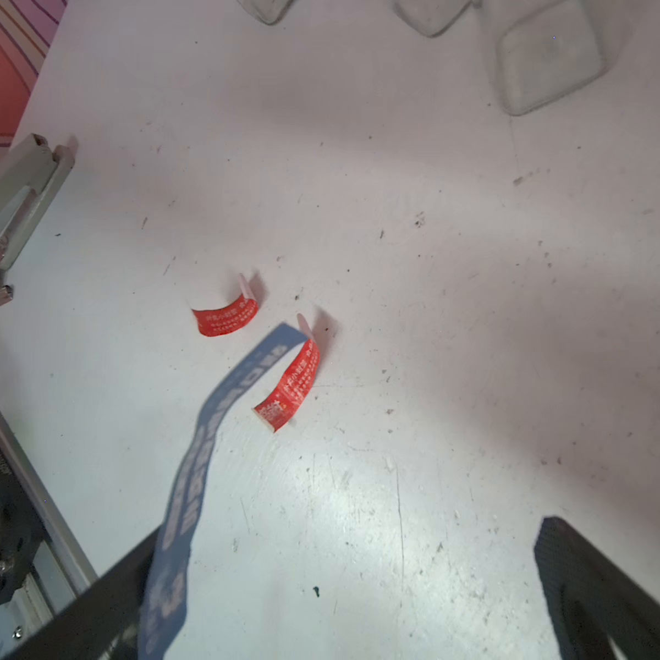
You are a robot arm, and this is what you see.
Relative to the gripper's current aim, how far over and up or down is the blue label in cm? About 4.7 cm left and 0.5 cm down.
